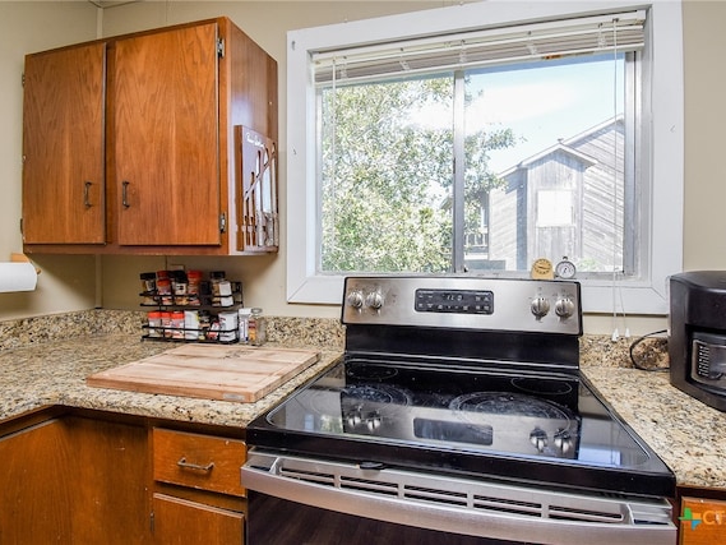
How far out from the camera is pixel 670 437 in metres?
0.73

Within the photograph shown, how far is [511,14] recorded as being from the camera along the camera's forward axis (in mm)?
1305

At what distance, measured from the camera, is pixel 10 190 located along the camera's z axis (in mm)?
1524

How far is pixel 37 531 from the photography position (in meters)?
1.06

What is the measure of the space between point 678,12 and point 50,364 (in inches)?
87.3

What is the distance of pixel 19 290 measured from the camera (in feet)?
4.66

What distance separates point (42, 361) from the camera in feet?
4.35

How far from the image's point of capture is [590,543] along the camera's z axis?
614 millimetres

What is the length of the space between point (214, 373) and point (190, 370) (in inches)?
3.3

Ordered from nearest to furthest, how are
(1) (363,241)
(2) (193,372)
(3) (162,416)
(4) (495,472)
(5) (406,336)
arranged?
1. (4) (495,472)
2. (3) (162,416)
3. (2) (193,372)
4. (5) (406,336)
5. (1) (363,241)

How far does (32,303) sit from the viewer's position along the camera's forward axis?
160 centimetres

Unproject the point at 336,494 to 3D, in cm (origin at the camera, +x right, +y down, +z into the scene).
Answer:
(-5, 41, 74)

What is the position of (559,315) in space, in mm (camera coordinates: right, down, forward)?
(594, 131, 1175)

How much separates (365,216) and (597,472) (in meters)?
1.17

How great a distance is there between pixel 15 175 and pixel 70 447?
1.08m

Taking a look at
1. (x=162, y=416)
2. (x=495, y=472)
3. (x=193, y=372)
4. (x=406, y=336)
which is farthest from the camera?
(x=406, y=336)

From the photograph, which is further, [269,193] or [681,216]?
[269,193]

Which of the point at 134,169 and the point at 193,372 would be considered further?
the point at 134,169

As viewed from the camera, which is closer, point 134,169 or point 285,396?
point 285,396

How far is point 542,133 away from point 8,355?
2023 millimetres

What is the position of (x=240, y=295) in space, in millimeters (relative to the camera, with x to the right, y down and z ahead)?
(-493, 93, 1633)

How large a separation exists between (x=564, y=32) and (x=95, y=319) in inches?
85.2

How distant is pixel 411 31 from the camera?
4.62ft
